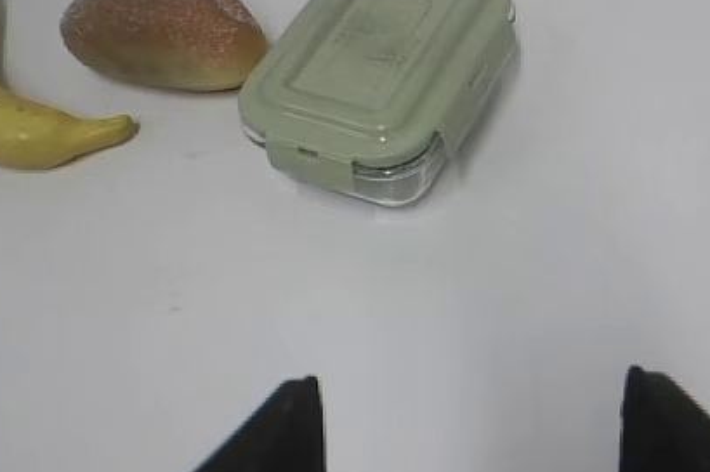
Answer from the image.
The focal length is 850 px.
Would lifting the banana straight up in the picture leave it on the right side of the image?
no
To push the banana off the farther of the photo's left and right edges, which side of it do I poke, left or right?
left
